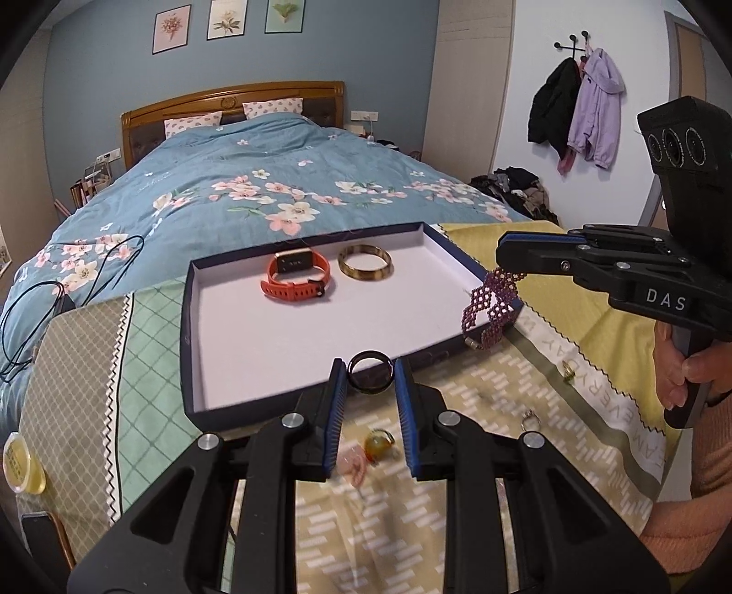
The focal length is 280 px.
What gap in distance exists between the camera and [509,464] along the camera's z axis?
6.1 centimetres

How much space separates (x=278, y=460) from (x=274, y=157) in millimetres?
1272

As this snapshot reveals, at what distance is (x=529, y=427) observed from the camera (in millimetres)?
178

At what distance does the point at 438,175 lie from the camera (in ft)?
3.482

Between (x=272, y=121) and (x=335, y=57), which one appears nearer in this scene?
(x=272, y=121)

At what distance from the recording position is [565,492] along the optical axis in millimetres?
44

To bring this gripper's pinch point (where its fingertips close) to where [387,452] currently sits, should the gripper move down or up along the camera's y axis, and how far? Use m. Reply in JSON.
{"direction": "down", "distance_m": 0.069}

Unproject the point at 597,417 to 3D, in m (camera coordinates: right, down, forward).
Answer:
(0.211, 0.114, 0.177)

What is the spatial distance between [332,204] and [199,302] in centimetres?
48.4

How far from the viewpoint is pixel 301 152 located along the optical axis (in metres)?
1.200

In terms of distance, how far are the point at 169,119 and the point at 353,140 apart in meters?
1.412

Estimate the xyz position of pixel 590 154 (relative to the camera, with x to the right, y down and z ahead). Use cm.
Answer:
(125.0, -79.0, 106.6)

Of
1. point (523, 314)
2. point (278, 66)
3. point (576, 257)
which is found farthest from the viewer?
point (278, 66)

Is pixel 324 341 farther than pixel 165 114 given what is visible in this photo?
No

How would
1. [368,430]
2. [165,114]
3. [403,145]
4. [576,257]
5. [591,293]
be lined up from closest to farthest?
[576,257] < [368,430] < [591,293] < [165,114] < [403,145]

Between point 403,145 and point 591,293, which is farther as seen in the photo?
point 403,145

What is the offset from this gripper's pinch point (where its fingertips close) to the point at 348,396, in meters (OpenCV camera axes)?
(-0.015, 0.040, 0.067)

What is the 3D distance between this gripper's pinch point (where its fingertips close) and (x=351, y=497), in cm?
8.9

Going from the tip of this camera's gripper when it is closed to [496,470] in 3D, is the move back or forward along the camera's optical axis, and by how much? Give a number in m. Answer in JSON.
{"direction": "back", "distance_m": 0.069}

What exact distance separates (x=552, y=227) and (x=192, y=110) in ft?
7.401

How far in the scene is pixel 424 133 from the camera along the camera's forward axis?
7.942 feet

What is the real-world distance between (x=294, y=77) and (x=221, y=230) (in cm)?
200.7

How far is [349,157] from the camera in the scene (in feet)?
3.846

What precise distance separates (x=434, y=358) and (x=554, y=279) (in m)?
0.267

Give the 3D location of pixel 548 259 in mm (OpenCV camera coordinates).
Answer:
(90, -18, 121)

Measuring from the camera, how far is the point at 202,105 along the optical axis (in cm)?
143.4

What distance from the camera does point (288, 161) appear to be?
3.539ft
